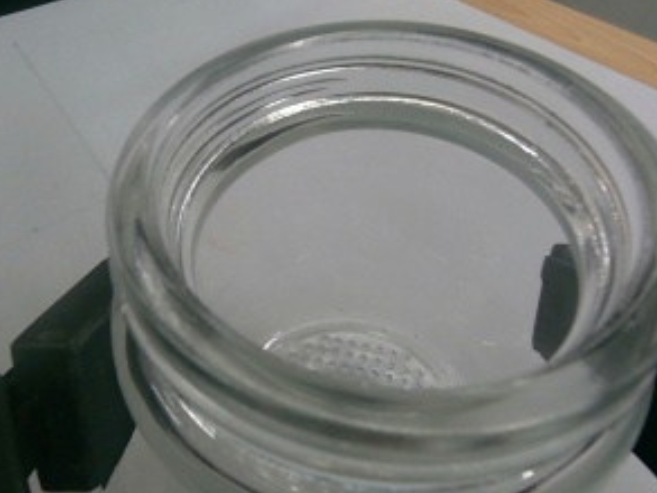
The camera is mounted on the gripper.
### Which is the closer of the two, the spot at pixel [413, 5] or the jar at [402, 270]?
jar at [402, 270]

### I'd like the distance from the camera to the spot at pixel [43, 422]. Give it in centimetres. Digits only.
6.5

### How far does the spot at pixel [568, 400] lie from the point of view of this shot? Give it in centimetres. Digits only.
6.5

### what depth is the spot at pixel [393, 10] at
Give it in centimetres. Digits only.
37.5

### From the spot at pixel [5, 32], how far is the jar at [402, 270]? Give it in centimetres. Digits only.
34.9

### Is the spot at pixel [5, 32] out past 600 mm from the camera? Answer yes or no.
No.

